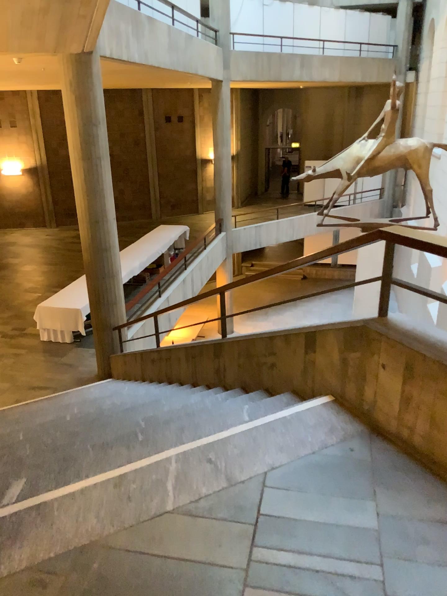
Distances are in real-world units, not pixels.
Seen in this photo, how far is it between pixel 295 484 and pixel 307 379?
2.98 ft

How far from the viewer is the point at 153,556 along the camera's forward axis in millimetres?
1740

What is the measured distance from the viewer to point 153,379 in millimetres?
4883

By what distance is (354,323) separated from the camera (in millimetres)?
2459

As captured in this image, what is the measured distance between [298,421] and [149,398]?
73.6 inches

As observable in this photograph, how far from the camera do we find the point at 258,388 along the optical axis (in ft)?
11.4

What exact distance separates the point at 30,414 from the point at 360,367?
337cm

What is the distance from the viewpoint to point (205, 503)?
6.55ft

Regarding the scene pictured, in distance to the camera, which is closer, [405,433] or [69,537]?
[69,537]

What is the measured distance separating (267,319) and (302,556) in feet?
6.16

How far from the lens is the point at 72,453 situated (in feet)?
9.24

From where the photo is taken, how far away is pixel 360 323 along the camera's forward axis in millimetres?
2410

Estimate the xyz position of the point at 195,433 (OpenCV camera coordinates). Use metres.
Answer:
(-0.14, 0.74, 2.56)

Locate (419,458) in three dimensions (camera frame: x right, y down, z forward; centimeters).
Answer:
(87, 74, 218)

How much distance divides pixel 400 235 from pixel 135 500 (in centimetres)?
161

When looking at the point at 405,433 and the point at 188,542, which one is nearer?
the point at 188,542

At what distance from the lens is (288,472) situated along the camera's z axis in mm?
2154

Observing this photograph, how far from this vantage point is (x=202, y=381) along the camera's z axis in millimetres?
4246

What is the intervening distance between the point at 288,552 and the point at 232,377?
206 centimetres

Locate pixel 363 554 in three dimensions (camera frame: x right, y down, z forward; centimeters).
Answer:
(50, 93, 173)
